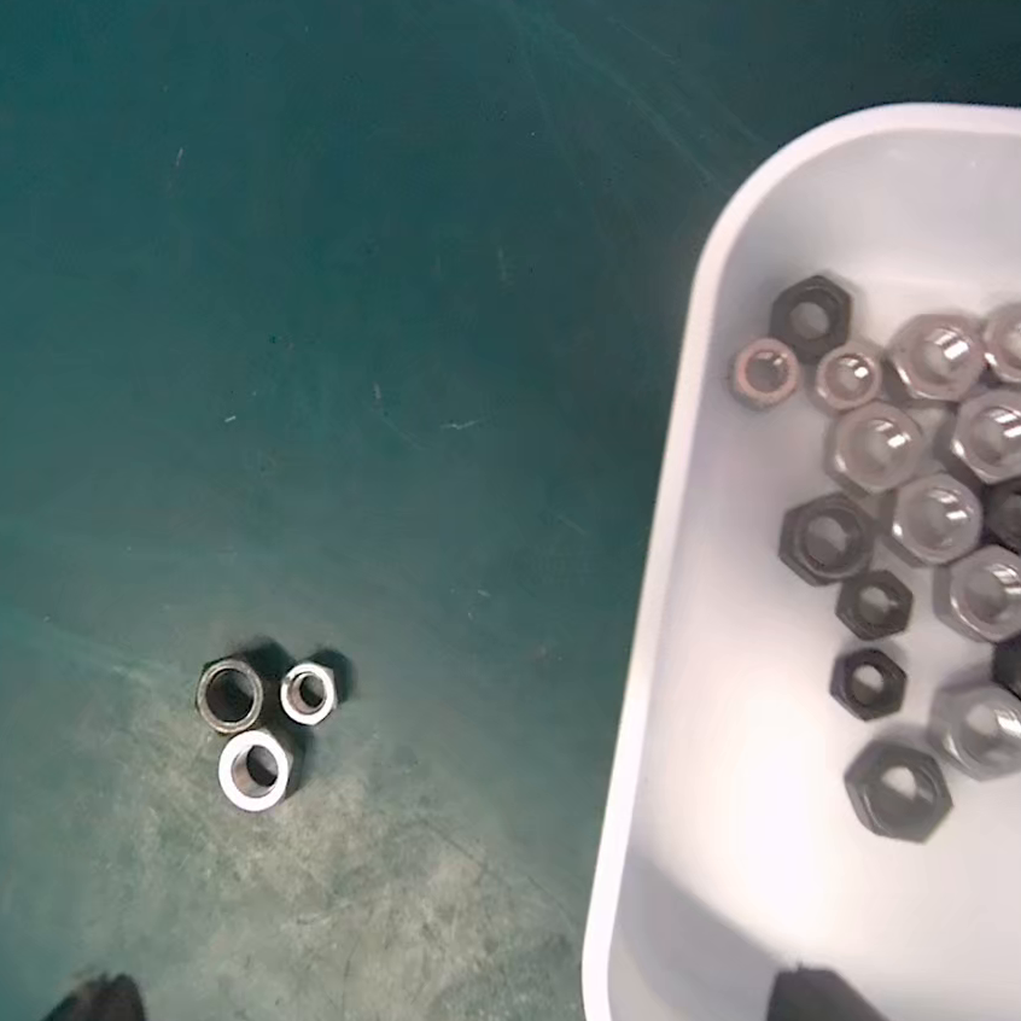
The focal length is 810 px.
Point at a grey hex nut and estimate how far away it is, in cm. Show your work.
Location: (893, 781)
Edge pixels: (869, 829), (926, 752)
Size in the image = sqrt((926 - 869)^2 + (829 - 752)^2) = 96 px
Physical size: about 2.7 cm
Distance from the camera = focal length * physical size / size in the image = 810 * 2.7 / 96 = 22.8 cm
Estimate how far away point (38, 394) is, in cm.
29.1
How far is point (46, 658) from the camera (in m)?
0.286
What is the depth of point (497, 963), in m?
0.260
